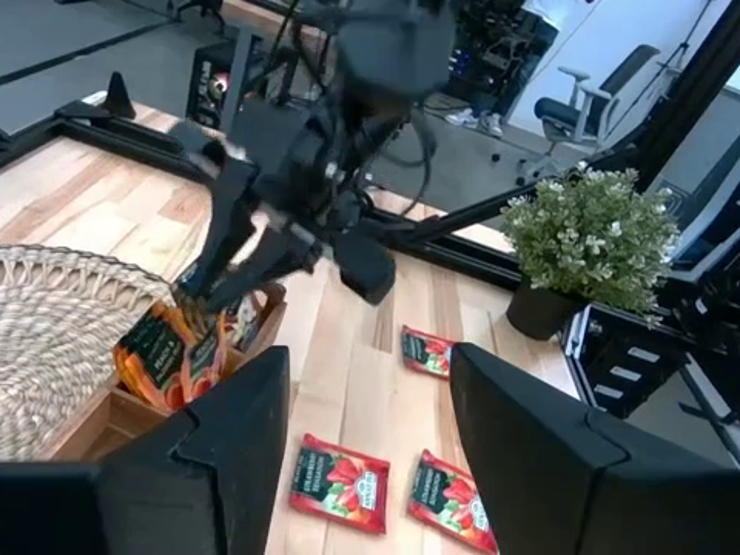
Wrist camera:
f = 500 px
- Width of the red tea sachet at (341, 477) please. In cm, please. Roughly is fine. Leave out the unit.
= 7
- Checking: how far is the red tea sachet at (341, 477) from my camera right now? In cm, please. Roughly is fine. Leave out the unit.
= 39
